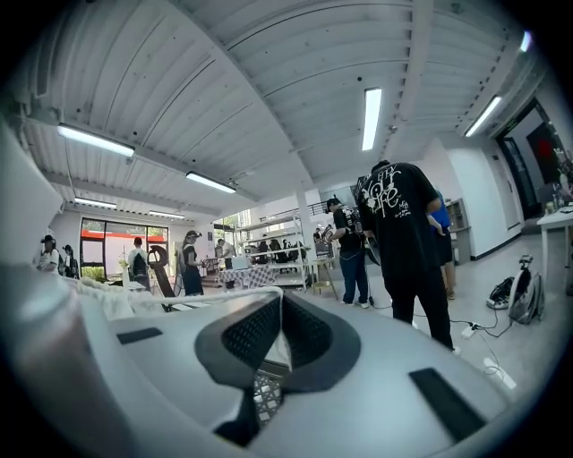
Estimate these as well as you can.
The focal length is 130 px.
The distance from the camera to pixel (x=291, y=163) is 9 ft.
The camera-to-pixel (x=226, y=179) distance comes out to 10 ft.
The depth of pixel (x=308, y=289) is 10 ft.
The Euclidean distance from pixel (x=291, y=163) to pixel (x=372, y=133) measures 6 ft.
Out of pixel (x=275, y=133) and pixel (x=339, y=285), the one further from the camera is pixel (x=339, y=285).
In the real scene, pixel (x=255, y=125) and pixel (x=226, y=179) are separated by 6 ft, point to point.
